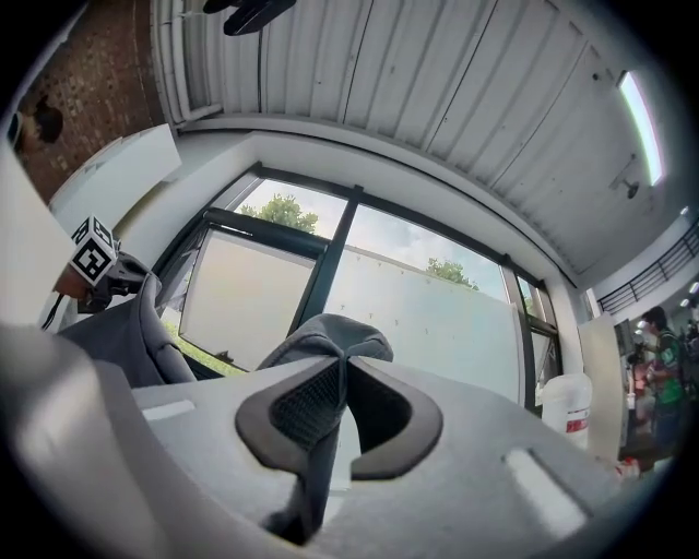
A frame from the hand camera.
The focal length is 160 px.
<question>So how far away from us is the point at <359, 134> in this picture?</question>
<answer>95.4 centimeters</answer>
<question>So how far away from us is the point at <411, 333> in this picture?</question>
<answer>83.8 centimeters</answer>
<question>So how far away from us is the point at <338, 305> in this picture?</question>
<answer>84.0 centimeters</answer>
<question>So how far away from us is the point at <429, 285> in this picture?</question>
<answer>101.1 centimeters</answer>
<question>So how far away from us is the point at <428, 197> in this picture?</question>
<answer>113.2 centimeters</answer>
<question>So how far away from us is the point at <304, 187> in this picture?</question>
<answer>122.4 centimeters</answer>
